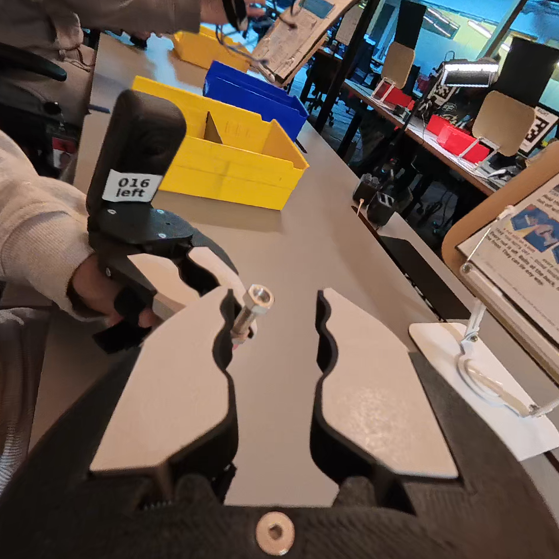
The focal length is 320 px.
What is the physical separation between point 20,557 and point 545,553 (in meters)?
0.083

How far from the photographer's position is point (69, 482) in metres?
0.056

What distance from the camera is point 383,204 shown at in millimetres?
773

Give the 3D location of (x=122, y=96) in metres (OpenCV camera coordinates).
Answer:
(-0.098, -0.112, 0.213)

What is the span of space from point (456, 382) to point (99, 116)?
80.2cm

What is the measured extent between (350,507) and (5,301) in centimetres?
52.5

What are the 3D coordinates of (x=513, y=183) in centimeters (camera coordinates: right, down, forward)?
(30.7, -12.2, 44.2)

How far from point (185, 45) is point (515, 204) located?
1.327 meters

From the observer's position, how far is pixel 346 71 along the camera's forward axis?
1594 millimetres

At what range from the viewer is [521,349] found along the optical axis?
0.610 m

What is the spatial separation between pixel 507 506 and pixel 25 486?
0.088m

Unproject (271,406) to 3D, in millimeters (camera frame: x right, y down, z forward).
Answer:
(-8, 134, 325)

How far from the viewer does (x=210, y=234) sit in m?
0.517

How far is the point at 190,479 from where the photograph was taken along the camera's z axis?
5.7 cm

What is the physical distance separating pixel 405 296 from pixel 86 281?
20.17 inches

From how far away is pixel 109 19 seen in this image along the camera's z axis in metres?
0.826

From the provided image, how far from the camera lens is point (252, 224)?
23.11 inches

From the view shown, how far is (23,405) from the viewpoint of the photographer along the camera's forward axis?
293 mm
